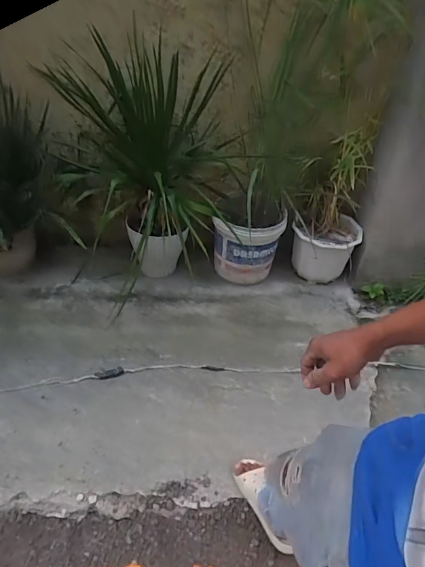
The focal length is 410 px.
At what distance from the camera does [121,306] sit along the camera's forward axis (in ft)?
5.508

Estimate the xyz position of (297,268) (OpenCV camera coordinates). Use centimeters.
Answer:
(39.3, -7.1, 190.4)

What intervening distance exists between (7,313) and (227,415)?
951mm

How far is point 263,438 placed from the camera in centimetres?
128.6

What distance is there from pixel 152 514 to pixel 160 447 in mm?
183

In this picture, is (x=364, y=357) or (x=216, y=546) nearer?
(x=364, y=357)

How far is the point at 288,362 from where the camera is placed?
1.548m

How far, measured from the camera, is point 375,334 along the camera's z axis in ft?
1.644

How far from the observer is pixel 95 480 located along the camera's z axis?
1166mm

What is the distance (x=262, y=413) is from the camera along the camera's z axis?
1.364 meters

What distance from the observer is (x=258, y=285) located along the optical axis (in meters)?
1.810

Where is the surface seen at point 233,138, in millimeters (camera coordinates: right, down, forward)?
(89, -623, 1760)

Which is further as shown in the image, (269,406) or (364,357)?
(269,406)

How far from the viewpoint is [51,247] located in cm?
171.8

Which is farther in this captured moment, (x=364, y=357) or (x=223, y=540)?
(x=223, y=540)

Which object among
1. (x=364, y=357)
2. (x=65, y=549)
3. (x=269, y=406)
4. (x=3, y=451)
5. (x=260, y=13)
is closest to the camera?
(x=364, y=357)

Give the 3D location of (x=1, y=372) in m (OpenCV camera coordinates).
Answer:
(-0.748, 0.314, 1.452)

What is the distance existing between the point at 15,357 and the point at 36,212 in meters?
0.558

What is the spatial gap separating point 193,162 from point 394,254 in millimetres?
982

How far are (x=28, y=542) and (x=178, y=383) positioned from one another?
0.608 m

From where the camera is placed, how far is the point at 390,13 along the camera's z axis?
1.055m

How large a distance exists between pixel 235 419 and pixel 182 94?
4.175 ft

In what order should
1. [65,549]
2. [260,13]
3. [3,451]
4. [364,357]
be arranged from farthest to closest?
[260,13] > [3,451] > [65,549] > [364,357]
